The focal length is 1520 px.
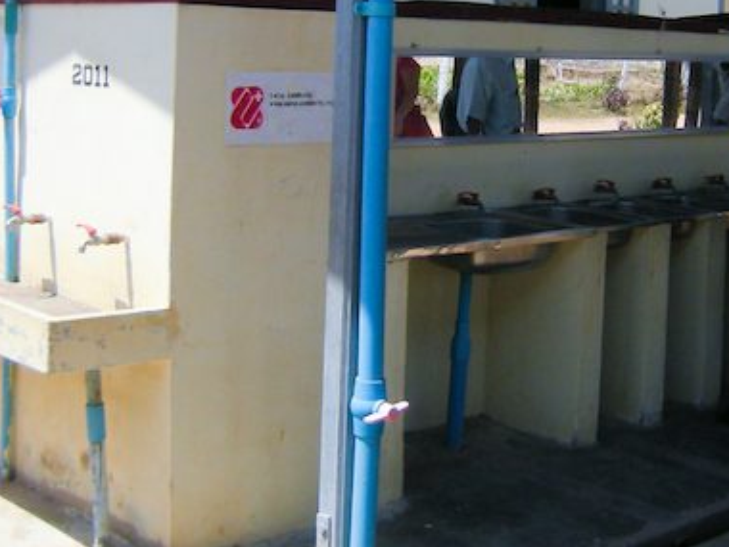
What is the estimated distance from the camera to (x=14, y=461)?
196 inches

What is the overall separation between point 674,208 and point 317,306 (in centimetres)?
205

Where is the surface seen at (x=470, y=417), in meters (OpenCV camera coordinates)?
(0.40, 0.54, 5.73)

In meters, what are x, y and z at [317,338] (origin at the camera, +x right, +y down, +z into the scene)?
(-0.14, 0.19, 4.43)

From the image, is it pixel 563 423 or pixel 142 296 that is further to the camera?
pixel 563 423

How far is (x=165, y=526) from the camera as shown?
13.9 ft

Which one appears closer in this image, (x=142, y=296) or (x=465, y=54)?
(x=142, y=296)

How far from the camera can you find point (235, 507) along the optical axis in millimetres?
4339

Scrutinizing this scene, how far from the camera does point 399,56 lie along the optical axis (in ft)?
16.0

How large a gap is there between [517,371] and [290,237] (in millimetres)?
1601

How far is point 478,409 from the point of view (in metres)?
5.76

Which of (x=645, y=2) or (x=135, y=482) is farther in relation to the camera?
(x=645, y=2)

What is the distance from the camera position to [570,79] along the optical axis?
5.56 m

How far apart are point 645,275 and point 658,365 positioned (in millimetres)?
371

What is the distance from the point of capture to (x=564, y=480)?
16.7 ft

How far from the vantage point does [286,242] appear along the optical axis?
429cm

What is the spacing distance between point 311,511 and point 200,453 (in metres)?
0.46

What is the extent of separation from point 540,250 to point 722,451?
1.02 m

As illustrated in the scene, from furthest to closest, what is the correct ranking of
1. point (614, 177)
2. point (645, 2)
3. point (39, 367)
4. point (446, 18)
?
point (645, 2) > point (614, 177) > point (446, 18) > point (39, 367)

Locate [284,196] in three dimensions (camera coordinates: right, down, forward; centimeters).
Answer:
(-22, -21, 425)

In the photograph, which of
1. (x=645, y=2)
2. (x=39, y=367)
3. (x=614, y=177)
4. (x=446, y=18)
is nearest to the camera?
(x=39, y=367)

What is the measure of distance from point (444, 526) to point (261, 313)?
0.90 metres

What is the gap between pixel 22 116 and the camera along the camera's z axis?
4579 millimetres
